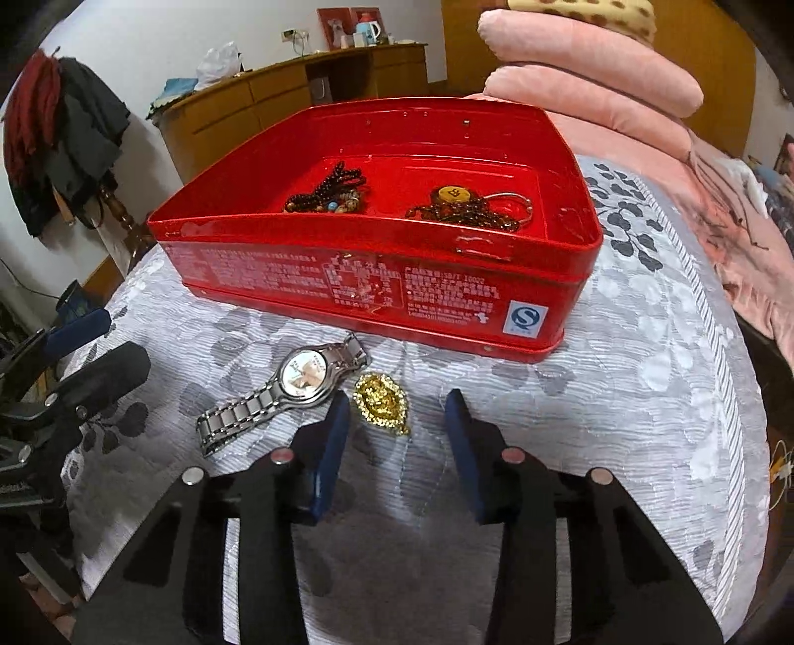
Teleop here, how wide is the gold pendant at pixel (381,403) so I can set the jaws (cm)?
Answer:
2.5
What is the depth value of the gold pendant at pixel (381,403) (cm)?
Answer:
12.3
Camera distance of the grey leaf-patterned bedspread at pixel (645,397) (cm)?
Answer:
10.9
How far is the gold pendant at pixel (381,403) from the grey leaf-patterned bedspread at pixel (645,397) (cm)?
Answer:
12.8
